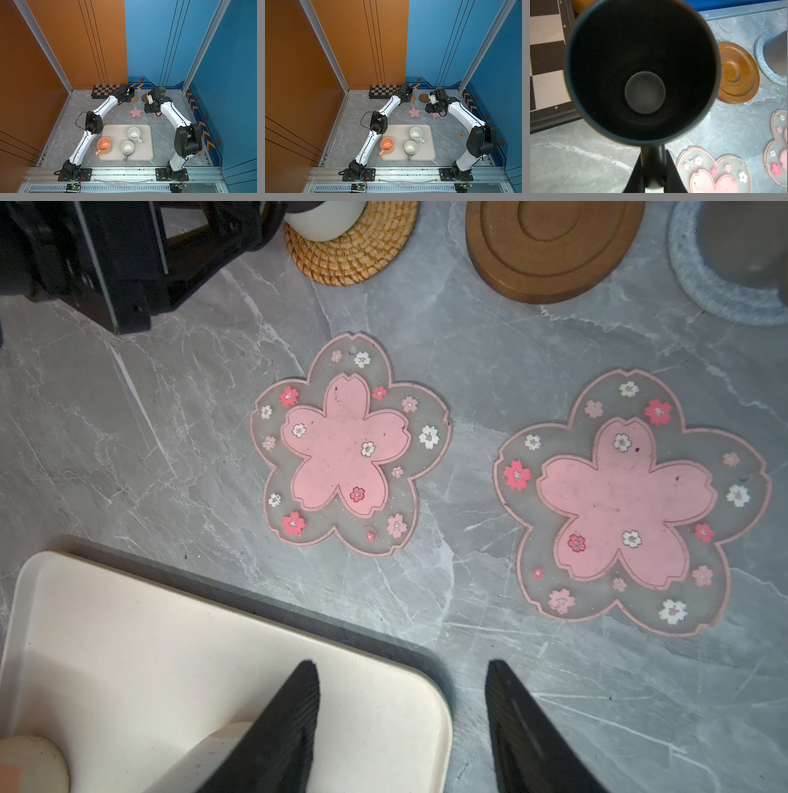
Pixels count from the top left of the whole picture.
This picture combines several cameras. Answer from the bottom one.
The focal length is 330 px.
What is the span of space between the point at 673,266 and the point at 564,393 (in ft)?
0.32

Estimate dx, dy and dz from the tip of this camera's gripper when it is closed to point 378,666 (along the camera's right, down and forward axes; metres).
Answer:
(-0.012, 0.062, 0.140)

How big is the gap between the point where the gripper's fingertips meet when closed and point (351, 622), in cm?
15.7

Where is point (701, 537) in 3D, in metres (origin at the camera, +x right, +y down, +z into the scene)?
(0.185, 0.023, 0.196)

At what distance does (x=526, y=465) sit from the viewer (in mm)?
219

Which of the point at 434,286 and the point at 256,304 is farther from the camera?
the point at 256,304

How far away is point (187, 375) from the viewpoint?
0.919ft

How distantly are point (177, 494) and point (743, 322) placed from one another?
0.41 metres

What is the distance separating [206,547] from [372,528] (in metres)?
0.14

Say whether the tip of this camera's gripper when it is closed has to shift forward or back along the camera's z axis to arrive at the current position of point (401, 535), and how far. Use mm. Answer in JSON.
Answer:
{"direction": "forward", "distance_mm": 140}

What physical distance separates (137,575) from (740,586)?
1.416 ft

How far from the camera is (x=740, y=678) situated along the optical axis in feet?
0.63

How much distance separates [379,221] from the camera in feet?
0.79

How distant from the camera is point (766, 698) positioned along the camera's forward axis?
0.621 feet

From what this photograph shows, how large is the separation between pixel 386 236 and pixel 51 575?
38.9 centimetres

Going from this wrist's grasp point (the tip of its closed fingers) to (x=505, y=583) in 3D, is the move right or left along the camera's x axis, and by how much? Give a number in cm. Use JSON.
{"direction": "right", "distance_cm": 7.3}

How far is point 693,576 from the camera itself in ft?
0.64

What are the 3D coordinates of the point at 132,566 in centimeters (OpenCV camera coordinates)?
(-22.1, 5.5, 28.9)

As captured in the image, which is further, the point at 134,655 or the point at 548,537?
the point at 134,655

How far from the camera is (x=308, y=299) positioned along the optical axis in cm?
25.7

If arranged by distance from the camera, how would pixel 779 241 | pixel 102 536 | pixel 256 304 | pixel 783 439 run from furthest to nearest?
1. pixel 102 536
2. pixel 256 304
3. pixel 783 439
4. pixel 779 241

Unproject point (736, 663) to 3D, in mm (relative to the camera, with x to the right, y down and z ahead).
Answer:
(202, 91, 193)

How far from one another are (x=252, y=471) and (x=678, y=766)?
335 millimetres

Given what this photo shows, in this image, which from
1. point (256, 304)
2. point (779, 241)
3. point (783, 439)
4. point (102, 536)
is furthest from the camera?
point (102, 536)

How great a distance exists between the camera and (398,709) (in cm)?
23.3

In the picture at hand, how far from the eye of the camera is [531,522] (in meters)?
0.22

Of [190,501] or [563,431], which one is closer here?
[563,431]
